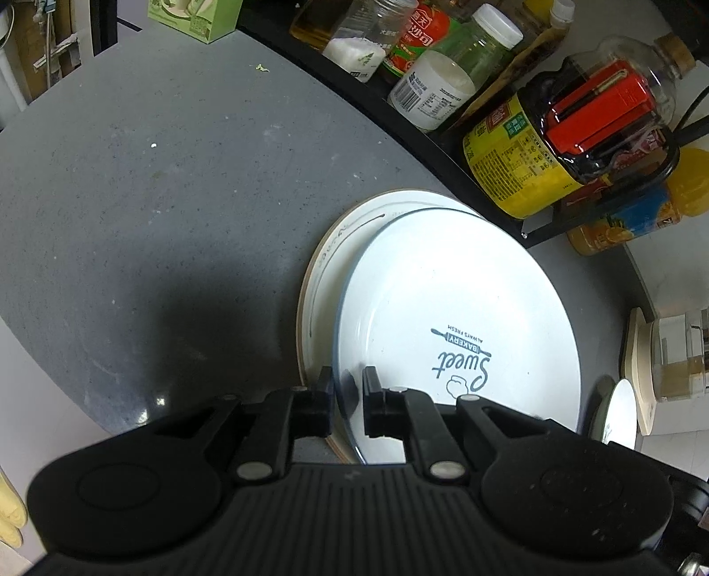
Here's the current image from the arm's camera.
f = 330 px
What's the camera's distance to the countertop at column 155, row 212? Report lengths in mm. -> Roughly 167 millimetres.
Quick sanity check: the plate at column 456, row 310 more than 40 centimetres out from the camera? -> Nope
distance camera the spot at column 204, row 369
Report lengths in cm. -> 16 centimetres from the camera.
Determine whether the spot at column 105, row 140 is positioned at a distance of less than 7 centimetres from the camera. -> Nope
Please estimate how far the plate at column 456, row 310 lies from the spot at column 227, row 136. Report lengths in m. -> About 0.19 metres.
